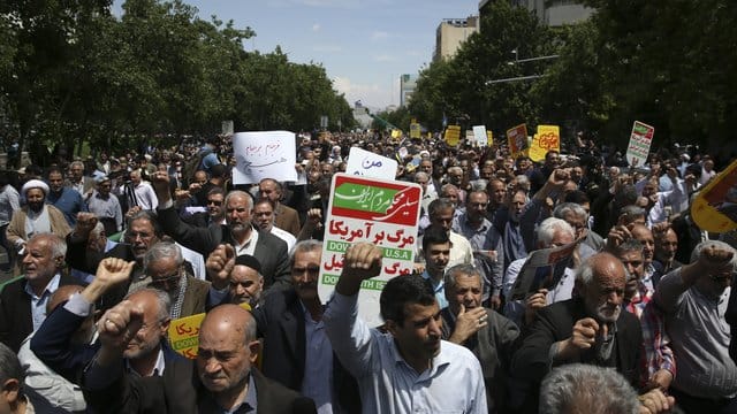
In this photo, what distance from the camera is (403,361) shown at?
326cm

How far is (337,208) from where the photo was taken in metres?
4.20

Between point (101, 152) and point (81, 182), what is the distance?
15.4m

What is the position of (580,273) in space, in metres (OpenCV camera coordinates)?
(1.05, 0.33, 3.86)

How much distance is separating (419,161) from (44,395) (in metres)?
13.2

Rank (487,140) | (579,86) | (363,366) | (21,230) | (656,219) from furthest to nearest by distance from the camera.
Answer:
(579,86) → (487,140) → (656,219) → (21,230) → (363,366)

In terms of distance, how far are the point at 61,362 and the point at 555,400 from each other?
6.60 feet

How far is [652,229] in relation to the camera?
636cm

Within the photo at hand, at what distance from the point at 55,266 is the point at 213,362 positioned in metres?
2.10

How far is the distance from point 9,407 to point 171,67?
94.0 ft

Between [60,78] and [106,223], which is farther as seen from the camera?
[60,78]

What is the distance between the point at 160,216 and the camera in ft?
19.9

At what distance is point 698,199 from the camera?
4957mm

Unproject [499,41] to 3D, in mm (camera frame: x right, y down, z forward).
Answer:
(10778, -13627, 64688)

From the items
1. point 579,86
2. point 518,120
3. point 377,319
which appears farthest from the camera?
point 518,120

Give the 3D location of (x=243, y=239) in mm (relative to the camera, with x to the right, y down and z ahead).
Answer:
(-999, 262, 6273)

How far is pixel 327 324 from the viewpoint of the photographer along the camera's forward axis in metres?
3.12

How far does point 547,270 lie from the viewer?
14.6ft

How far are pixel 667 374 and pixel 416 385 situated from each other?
1619 mm

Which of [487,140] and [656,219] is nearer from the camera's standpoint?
[656,219]

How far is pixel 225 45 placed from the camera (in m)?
46.7

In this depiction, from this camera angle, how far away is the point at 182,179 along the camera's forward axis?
15672 millimetres

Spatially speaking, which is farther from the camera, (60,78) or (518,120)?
(518,120)
